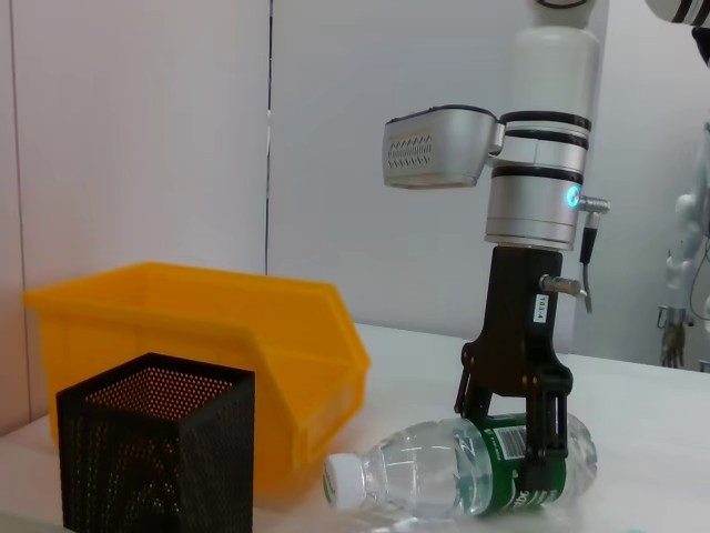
the point at (610, 109) distance from lens ... 2349 millimeters
closer: the point at (81, 217) or the point at (688, 300) ... the point at (81, 217)
which nearer the point at (570, 468) vs the point at (261, 30) ... the point at (570, 468)
